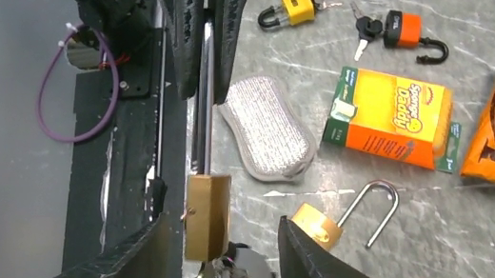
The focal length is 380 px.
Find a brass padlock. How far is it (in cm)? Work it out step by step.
Position in the image: (207, 191)
Edges: (205, 261), (208, 176)
Size in the image = √((208 − 205)² + (261 − 176)²) = 85 px
Real size ≈ 2.6 cm
Depth = focal length × real size / size in the image = 380 × 2.6 / 85 = 11.6 cm
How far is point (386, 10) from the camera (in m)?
0.52
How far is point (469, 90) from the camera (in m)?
0.48
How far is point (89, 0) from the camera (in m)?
0.43
